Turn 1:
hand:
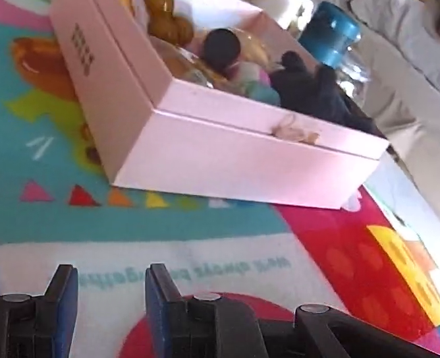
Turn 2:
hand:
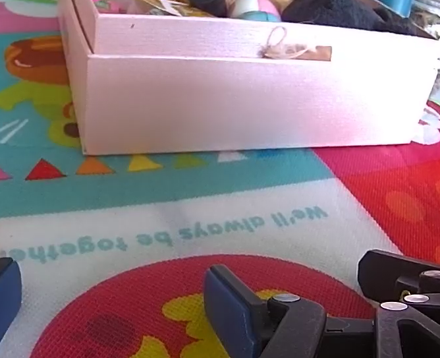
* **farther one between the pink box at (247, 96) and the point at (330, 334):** the pink box at (247, 96)
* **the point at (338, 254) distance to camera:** 20 centimetres
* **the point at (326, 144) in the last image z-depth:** 26 centimetres
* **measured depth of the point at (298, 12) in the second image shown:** 27 centimetres
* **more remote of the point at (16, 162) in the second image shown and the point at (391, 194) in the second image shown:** the point at (391, 194) in the second image shown
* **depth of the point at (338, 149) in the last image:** 27 centimetres
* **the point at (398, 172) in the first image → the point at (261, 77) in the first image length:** 75 centimetres
